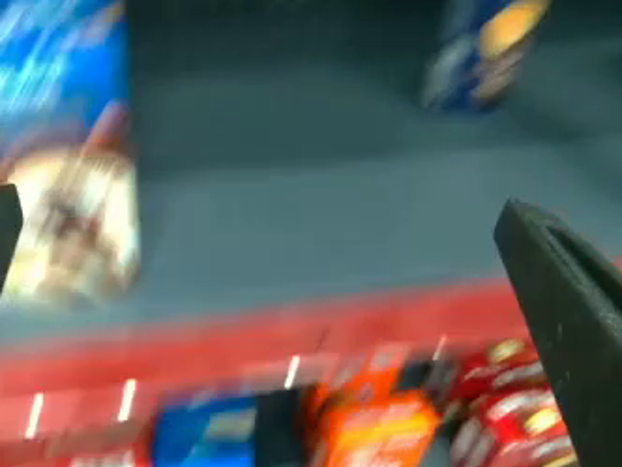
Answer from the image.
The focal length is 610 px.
(1) depth from camera for the standing can located at (503, 6)
Solution: It's about 495 mm away.
(2) From where the camera sits, does the surface at (188, 413) lie nearer than the surface at (330, 225)?
Solution: no
(3) What's the camera depth reading for the surface at (175, 436)?
Solution: 567 mm.
(4) When you look at this picture and think about how far things are from the camera, which would you say is nearer, the surface at (163, 173) or the surface at (98, 387)?
Solution: The surface at (98, 387), I think.
(5) Distance from camera to the surface at (401, 60) minus distance to the surface at (467, 199): what is it?
Solution: Something like 132 mm.
(6) Work out how far the surface at (163, 173) is from the standing can located at (503, 6).
Solution: Just about 288 mm.
(7) Tell me the distance between the surface at (330, 225) and the surface at (98, 387).
Solution: Just about 182 mm.
